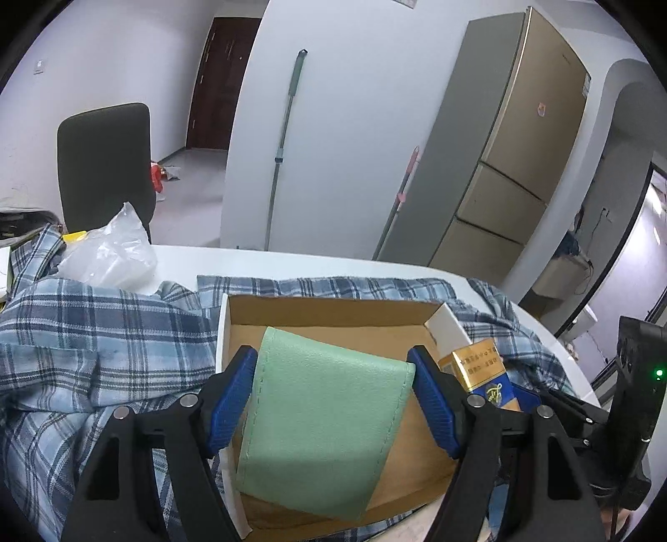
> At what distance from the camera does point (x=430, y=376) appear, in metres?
I'd say 0.091 m.
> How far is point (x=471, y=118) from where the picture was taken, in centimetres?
Roughly 78.3 cm from the viewpoint.
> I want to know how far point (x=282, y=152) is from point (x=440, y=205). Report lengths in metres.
roughly 0.755 m
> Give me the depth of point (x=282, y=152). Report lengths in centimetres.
Depth: 106.9 cm.
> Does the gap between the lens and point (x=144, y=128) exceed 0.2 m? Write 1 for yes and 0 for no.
1
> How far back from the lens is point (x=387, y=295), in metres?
About 0.340 m.
